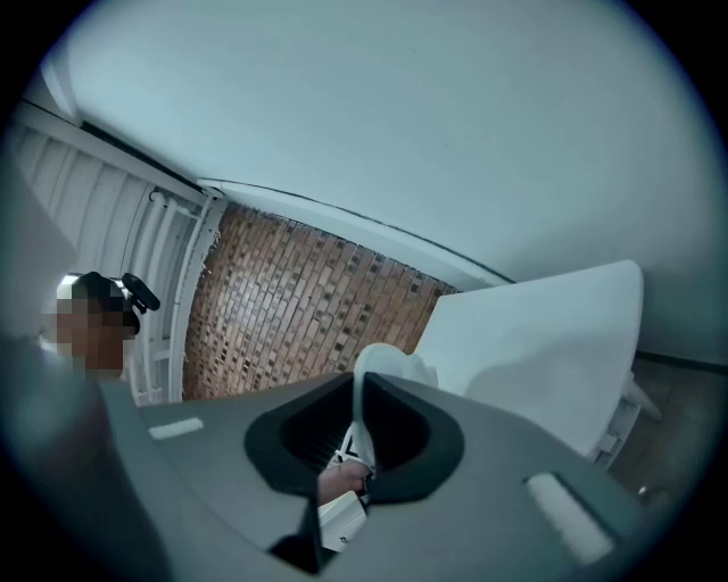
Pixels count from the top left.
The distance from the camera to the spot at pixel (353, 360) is 935 mm.
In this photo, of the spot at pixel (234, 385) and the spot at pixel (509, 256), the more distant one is the spot at pixel (234, 385).
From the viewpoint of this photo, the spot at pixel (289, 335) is 1003 mm away.
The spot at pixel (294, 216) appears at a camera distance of 950 mm.
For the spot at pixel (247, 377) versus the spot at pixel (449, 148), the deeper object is the spot at pixel (247, 377).
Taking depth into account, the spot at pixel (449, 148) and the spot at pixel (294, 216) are 968 mm apart.
